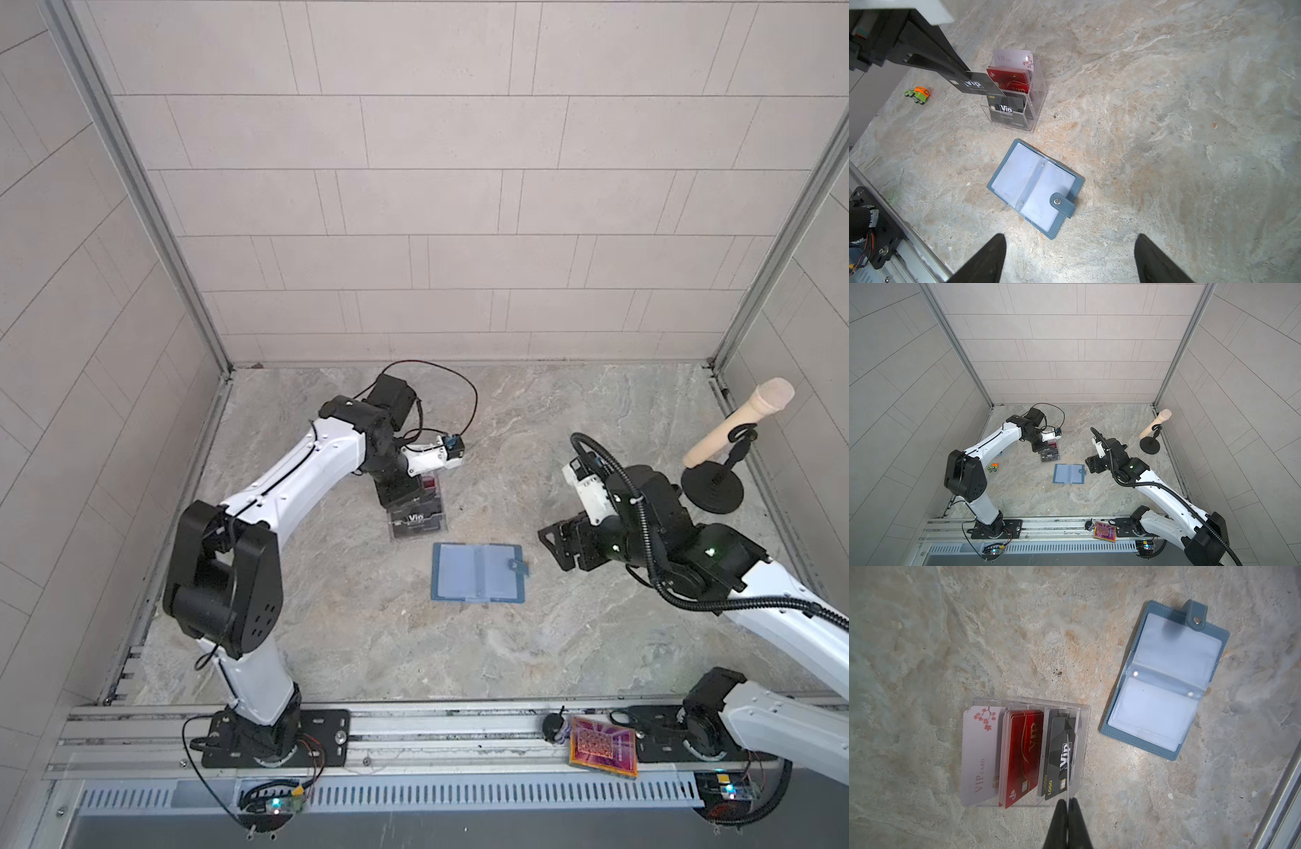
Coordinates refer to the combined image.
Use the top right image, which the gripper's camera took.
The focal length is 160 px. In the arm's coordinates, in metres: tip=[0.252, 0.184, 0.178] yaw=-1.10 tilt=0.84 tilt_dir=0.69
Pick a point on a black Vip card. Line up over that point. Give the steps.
Black Vip card: at (978, 84)
Spot straight below the gripper: (1091, 225)
Gap right in the picture: about -0.146 m
Gap up in the picture: about 0.188 m
Picture right, in the arm's axes = (cos(yaw), sin(yaw)) = (cos(-1.10), sin(-1.10)) = (0.454, -0.891)
Picture up, in the arm's axes = (-sin(yaw), cos(yaw)) = (0.891, 0.454)
Move = gap right * picture right + gap up * picture up = -0.146 * (0.454, -0.891) + 0.188 * (0.891, 0.454) = (0.101, 0.215) m
Target = tip + move = (0.252, 0.184) + (0.101, 0.215) = (0.353, 0.399) m
Length of the move = sqrt(0.101^2 + 0.215^2) = 0.238 m
Lined up before the move (within 0.02 m)? 0.238 >= 0.02, so no
